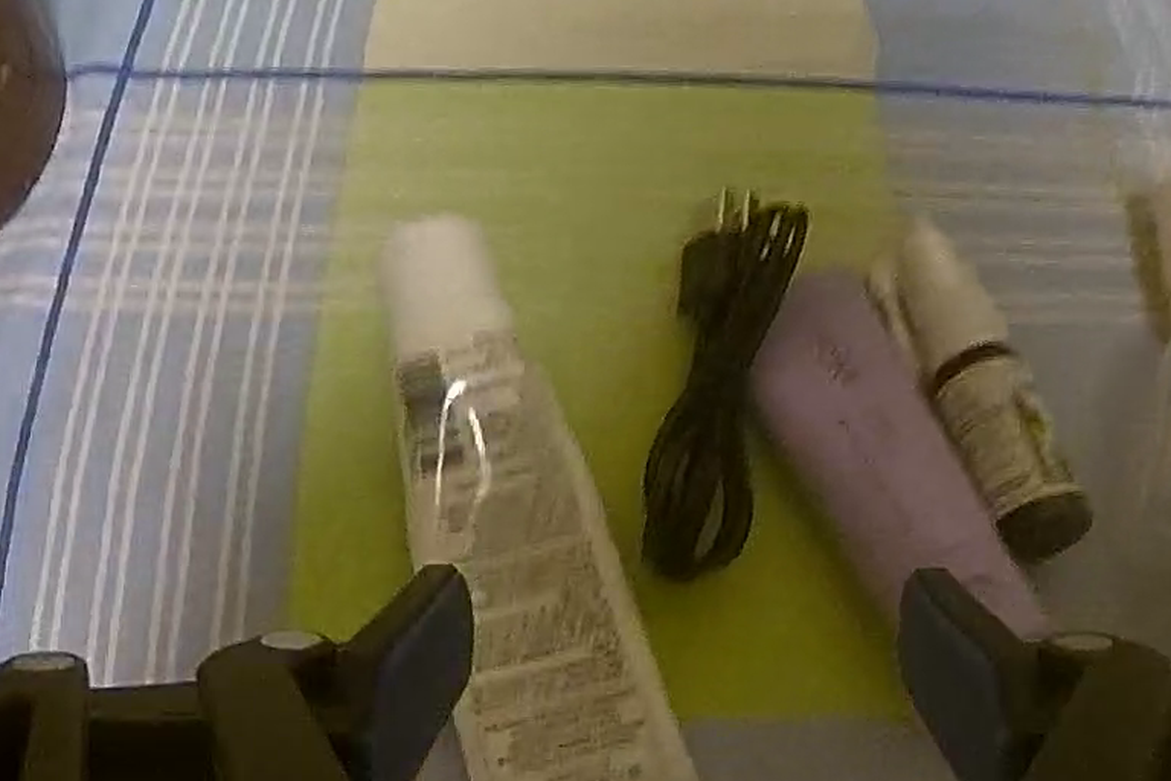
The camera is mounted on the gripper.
Does nudging the dropper bottle at (984,385) toward the right edge of the picture mean closing in on the white tube at (519,504) sideways?
Answer: no
When adding a border on one side to centre the dropper bottle at (984,385), which side gets the border, left or right?
Answer: right
When a scanner sweeps this picture from top to bottom, does it reach the white tube at (519,504) earlier than the dropper bottle at (984,385)?
Answer: no
With x increasing to the right across the image, is the x-coordinate of the white tube at (519,504) greater than that of the purple tube at (885,414)?
Answer: no
